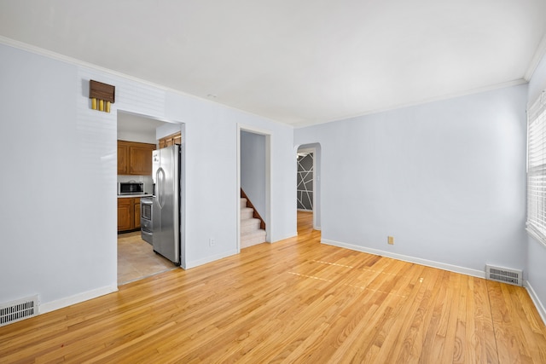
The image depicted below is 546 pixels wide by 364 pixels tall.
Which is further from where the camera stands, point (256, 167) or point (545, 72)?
point (256, 167)

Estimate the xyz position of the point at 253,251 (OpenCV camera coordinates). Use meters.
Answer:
(-0.34, 1.23, 4.22)

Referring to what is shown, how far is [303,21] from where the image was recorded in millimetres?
1829

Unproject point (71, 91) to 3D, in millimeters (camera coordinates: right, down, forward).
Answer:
(-2050, -919, 2416)

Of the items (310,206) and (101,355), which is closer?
(101,355)

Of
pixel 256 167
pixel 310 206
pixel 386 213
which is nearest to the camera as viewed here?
pixel 386 213

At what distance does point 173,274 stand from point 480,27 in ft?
13.4

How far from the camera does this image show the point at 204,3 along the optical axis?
5.41 feet

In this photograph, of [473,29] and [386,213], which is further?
[386,213]

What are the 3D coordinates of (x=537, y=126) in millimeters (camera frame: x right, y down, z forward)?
(2665, -558, 2393)

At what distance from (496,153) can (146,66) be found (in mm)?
4288

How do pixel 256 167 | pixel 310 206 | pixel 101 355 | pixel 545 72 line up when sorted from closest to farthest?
pixel 101 355 < pixel 545 72 < pixel 256 167 < pixel 310 206

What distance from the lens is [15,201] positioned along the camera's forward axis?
2123 millimetres

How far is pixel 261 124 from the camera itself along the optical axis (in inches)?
179

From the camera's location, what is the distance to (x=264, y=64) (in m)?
2.51

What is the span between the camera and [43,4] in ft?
5.41

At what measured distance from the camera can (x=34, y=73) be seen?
7.27ft

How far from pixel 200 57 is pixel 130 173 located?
4935 millimetres

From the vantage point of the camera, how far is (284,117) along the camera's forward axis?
4.55 m

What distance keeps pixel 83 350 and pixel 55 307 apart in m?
0.89

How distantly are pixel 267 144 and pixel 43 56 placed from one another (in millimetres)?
3272

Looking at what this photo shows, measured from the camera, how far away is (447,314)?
223 centimetres

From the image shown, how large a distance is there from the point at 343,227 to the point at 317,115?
2144 mm
